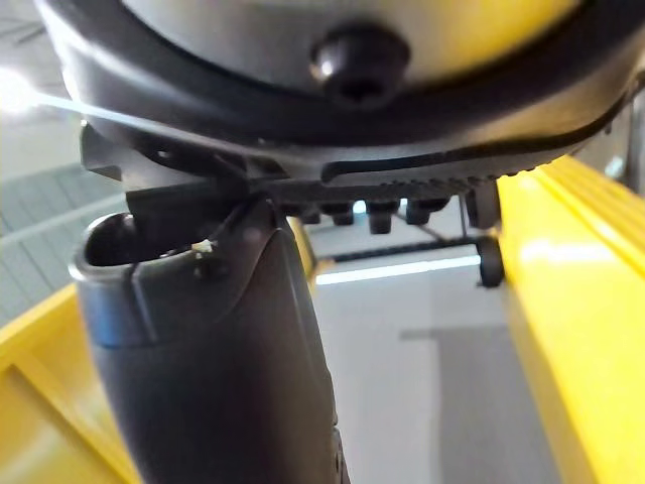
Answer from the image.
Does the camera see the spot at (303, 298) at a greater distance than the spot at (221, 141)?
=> yes
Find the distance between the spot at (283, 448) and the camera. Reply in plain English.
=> The depth of the spot at (283, 448) is 6.9 centimetres.
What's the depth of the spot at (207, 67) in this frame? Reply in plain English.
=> The range from the camera to the spot at (207, 67) is 5.0 centimetres.
